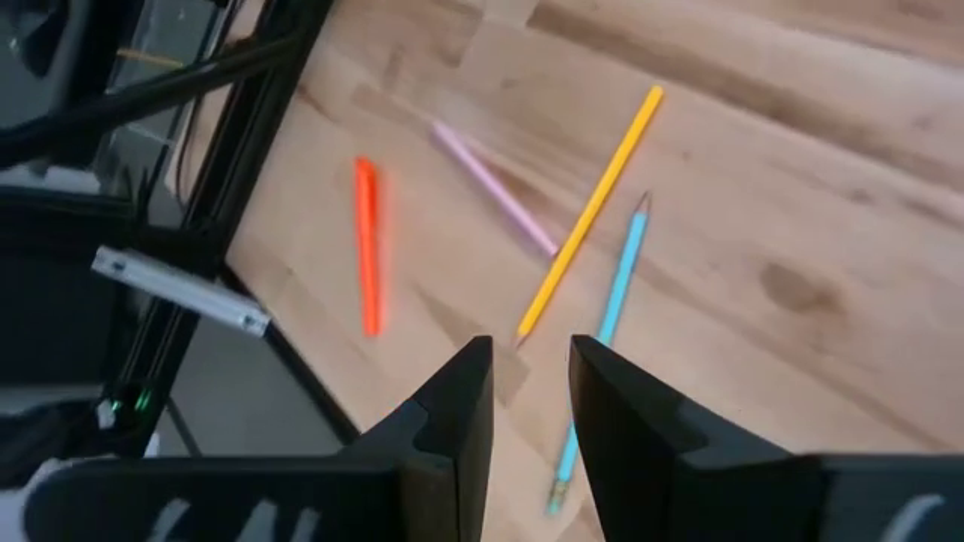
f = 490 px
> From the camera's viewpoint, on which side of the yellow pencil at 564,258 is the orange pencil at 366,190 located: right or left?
Left
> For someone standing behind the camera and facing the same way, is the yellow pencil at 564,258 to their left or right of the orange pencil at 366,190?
Right
